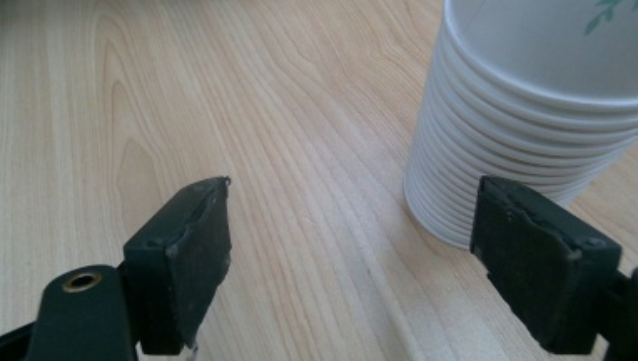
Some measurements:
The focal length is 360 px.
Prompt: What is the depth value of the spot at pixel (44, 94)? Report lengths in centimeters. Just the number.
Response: 25.4

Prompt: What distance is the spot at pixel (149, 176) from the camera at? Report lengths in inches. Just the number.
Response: 8.3

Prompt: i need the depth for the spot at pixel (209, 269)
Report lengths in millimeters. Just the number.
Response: 87

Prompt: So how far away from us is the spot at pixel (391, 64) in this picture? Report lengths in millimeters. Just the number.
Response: 245

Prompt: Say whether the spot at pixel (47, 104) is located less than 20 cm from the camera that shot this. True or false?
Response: false

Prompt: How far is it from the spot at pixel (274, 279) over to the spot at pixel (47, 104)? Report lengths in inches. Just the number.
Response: 8.2

